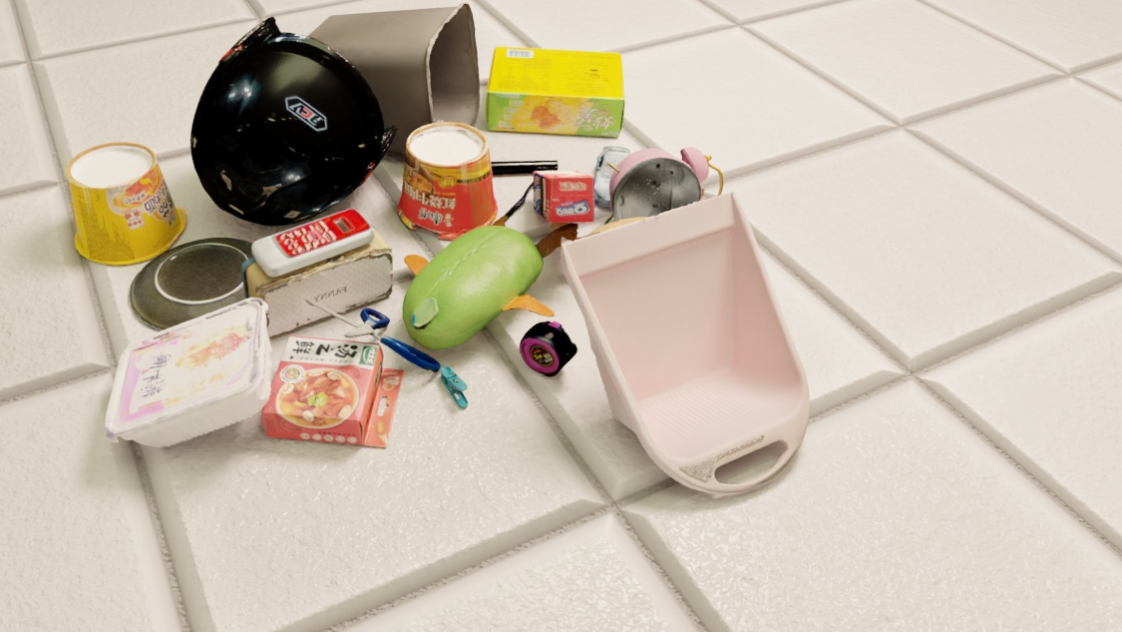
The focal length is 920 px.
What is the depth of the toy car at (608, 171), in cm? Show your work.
Edge pixels: (617, 145), (596, 206)
Actual span: about 9.1 cm
Apparent span = sqrt((617 - 596)^2 + (206 - 145)^2) = 65 px
Distance from the camera = focal length * actual span / apparent span = 920 * 9.1 / 65 = 128.8 cm
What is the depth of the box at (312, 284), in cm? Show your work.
Edge pixels: (248, 296), (392, 261)
Actual span: about 17.3 cm
Apparent span = sqrt((392 - 248)^2 + (296 - 261)^2) = 148 px
Distance from the camera = focal length * actual span / apparent span = 920 * 17.3 / 148 = 107.5 cm
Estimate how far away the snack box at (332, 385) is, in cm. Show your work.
Edge pixels: (270, 391), (399, 391)
Actual span: about 13.6 cm
Apparent span = 399 - 270 = 129 px
Distance from the camera = focal length * actual span / apparent span = 920 * 13.6 / 129 = 97.0 cm
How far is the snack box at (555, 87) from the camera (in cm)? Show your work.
Edge pixels: (487, 88), (624, 96)
Actual span: about 21.5 cm
Apparent span = sqrt((624 - 487)^2 + (96 - 88)^2) = 137 px
Distance from the camera = focal length * actual span / apparent span = 920 * 21.5 / 137 = 144.4 cm
